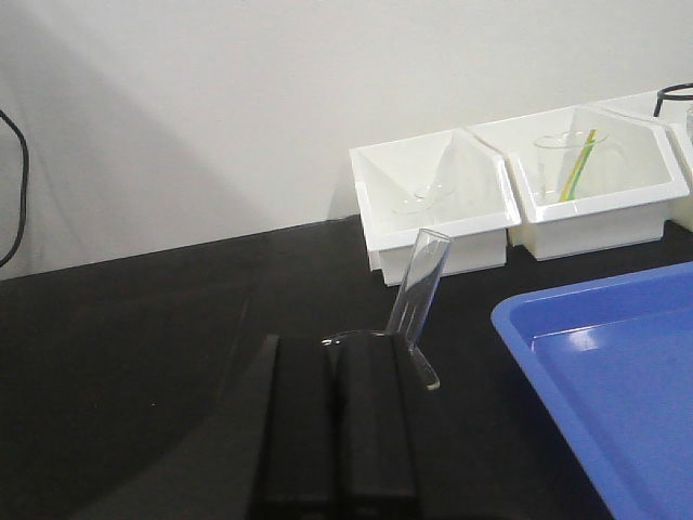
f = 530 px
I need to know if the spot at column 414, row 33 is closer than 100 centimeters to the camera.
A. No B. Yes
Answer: B
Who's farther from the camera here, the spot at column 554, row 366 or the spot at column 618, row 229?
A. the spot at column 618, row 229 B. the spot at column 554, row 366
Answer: A
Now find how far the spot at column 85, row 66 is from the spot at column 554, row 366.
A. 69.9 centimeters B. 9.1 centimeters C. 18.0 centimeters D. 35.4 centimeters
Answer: A
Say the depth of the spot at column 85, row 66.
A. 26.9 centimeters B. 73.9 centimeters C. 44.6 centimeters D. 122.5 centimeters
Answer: B
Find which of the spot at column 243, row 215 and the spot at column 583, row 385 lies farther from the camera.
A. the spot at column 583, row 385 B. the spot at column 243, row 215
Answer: B
